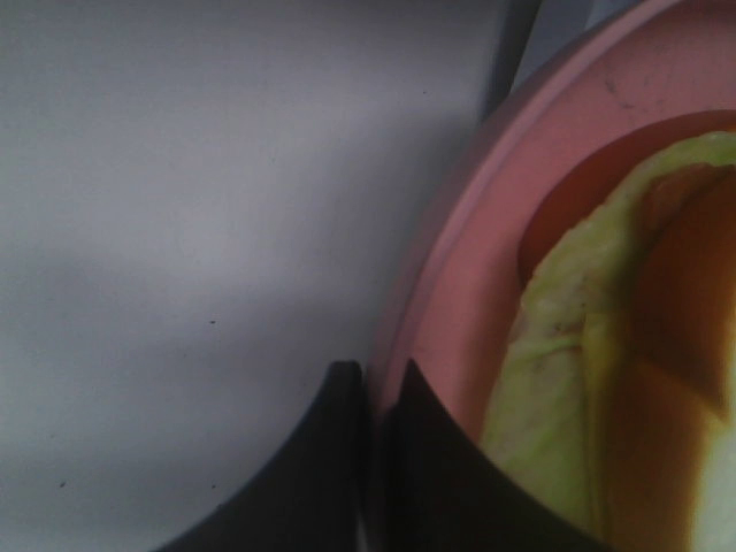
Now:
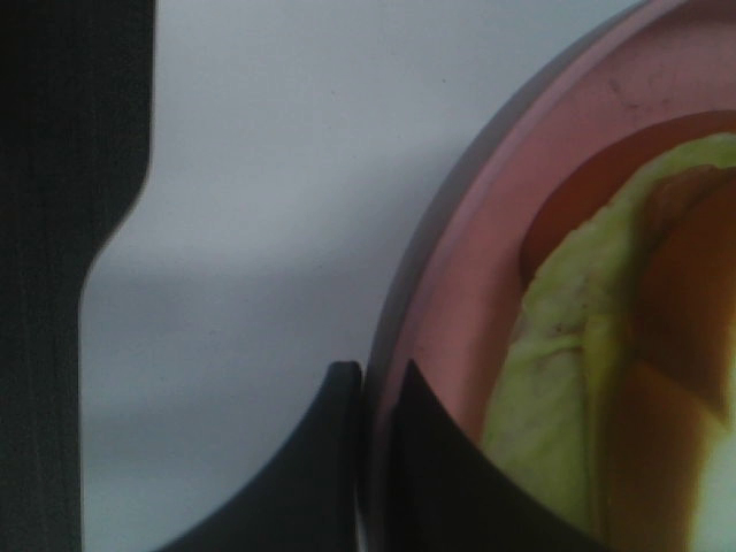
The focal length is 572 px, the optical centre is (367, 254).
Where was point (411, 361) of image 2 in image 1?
on the gripper
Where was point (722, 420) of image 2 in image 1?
moved
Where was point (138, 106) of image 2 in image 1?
out of view
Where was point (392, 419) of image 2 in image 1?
on the gripper
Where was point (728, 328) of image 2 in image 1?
moved
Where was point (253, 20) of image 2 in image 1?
out of view
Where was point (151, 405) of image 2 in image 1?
out of view
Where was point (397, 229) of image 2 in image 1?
out of view
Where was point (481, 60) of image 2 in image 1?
out of view
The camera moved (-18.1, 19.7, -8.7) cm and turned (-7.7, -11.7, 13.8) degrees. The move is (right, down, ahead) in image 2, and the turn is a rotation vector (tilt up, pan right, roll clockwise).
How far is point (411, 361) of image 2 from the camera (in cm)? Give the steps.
In image 1: it moves with the camera, so can't triangulate
Depth by eye: about 11.0 cm
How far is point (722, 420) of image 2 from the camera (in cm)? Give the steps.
In image 1: it moved, so can't triangulate
Depth by eye: about 10.8 cm
